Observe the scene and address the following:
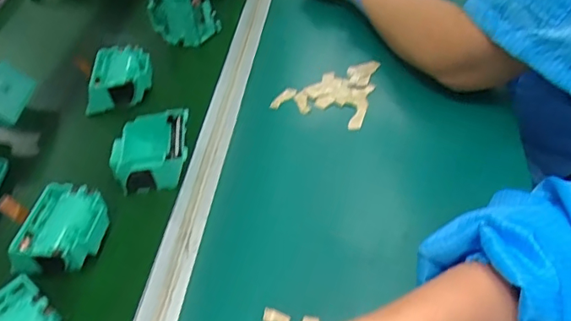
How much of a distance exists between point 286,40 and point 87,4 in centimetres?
35.4

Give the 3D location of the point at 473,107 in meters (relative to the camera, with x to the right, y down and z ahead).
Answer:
(0.211, -0.059, 0.571)

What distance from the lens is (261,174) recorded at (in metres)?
0.545

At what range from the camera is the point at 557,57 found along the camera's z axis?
1.472 feet

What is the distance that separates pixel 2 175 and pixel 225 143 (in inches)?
9.41

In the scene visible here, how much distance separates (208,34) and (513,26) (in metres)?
0.388

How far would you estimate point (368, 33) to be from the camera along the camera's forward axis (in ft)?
2.095

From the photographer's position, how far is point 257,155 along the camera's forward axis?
0.548 meters

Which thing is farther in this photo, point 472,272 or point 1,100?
point 1,100

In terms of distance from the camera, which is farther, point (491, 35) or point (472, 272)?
point (491, 35)

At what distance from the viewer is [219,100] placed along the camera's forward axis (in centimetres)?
58.6

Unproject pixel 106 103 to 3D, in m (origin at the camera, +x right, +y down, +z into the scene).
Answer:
(-0.210, -0.067, 0.606)

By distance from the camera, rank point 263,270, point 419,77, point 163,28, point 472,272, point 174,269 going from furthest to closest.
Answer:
point 163,28 → point 419,77 → point 263,270 → point 174,269 → point 472,272

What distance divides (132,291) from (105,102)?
0.804 feet

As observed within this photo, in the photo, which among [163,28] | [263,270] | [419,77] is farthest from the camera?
[163,28]

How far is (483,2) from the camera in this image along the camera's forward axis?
0.482 meters

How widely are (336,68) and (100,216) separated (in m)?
0.365

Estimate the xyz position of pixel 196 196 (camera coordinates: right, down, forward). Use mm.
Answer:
(-88, 36, 513)

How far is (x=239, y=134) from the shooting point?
0.550 m

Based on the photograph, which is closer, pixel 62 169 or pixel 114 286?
pixel 114 286

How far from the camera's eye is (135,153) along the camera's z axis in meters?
0.515

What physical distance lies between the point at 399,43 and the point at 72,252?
40.2cm

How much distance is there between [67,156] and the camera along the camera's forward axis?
58.0 cm
